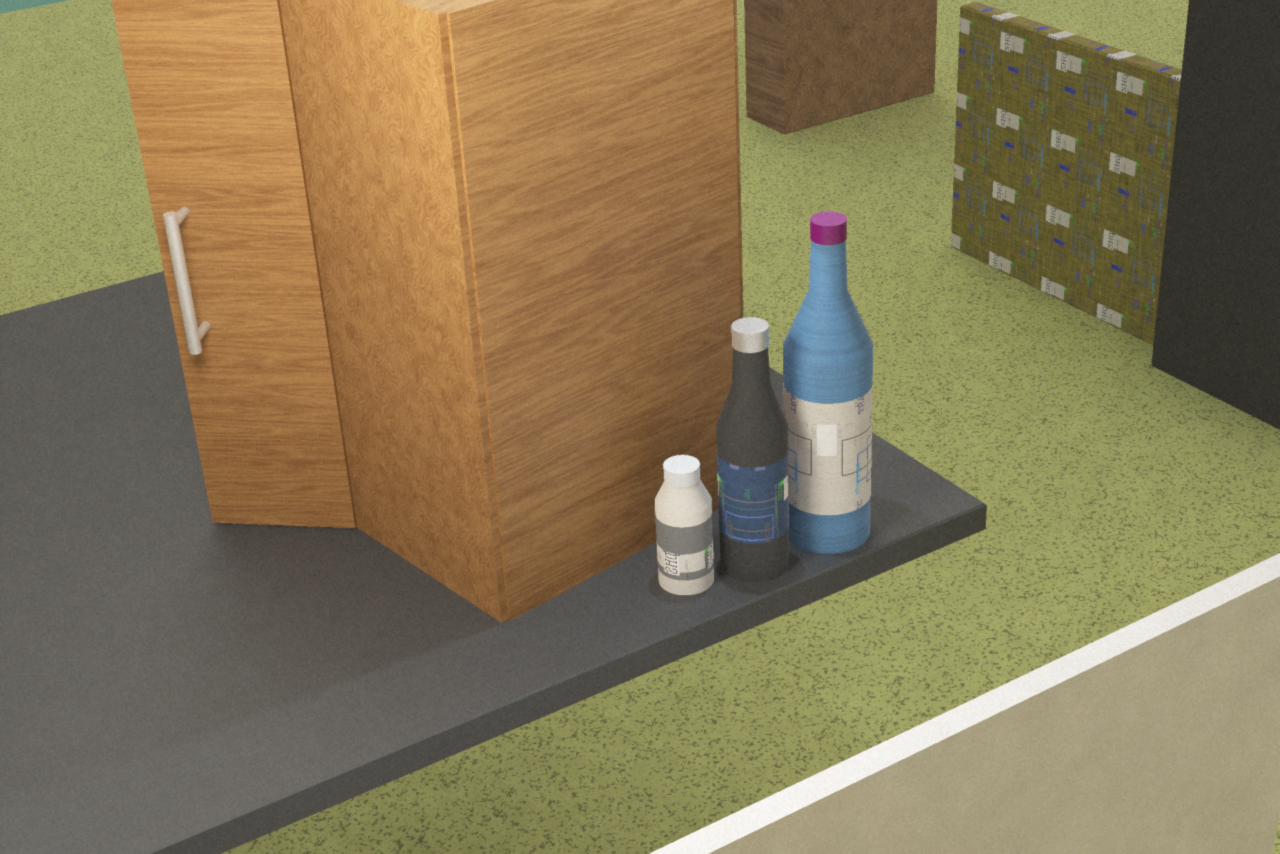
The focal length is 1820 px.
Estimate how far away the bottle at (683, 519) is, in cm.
159.7
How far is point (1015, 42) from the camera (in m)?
3.405
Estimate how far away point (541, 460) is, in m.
1.489
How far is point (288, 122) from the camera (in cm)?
147.1
